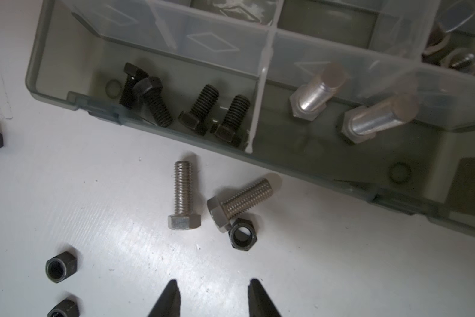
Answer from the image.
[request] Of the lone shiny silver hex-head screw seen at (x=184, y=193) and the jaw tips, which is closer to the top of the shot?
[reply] The lone shiny silver hex-head screw seen at (x=184, y=193)
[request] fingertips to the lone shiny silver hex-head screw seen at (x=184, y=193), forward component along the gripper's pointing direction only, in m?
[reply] 0.071 m
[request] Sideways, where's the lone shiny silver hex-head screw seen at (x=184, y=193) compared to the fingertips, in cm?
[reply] Left 2.1 cm
